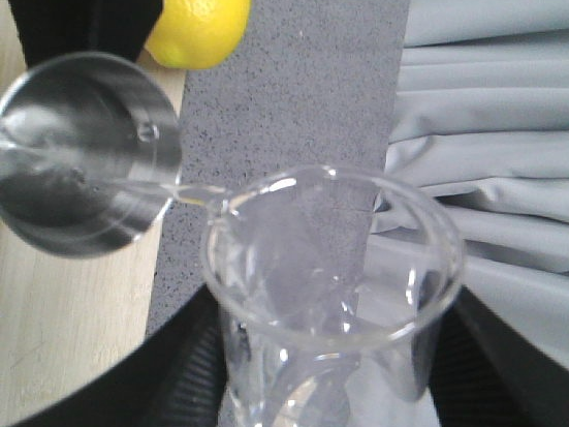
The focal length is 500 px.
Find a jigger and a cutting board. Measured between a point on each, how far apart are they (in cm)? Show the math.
Jigger: at (88, 125), depth ≈ 12.2 cm
Cutting board: at (72, 314), depth ≈ 29.2 cm
Offset in the image plane ≈ 12.9 cm
Depth offset = 29.2 - 12.2 = 17.0 cm
Total distance = √(offset in the image plane² + depth offset²) = √(12.9² + 17.0²) = 21.3 cm
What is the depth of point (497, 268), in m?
0.527
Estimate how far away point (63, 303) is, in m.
0.288
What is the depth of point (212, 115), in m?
0.384
